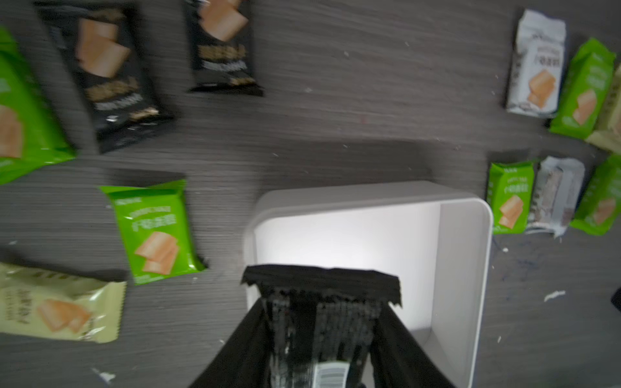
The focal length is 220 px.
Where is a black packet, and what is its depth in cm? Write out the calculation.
Pixel: (221, 59)
Opposite edges: (190, 50), (252, 45)
Size in the image = √((252 - 190)² + (50 - 45)²) = 62 px
Real size ≈ 4.2 cm
Depth = focal length · real size / size in the image = 220 · 4.2 / 62 = 14.9 cm
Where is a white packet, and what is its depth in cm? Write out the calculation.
Pixel: (540, 37)
Opposite edges: (512, 60), (562, 67)
Size in the image = √((562 - 512)² + (67 - 60)²) = 50 px
Real size ≈ 4.5 cm
Depth = focal length · real size / size in the image = 220 · 4.5 / 50 = 19.8 cm
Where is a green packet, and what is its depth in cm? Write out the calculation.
Pixel: (149, 209)
Opposite edges: (143, 187), (163, 278)
Size in the image = √((163 - 143)² + (278 - 187)²) = 93 px
Real size ≈ 6.8 cm
Depth = focal length · real size / size in the image = 220 · 6.8 / 93 = 16.1 cm
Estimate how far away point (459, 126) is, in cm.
20.9
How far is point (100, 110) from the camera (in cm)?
14.4
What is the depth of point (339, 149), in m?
0.19
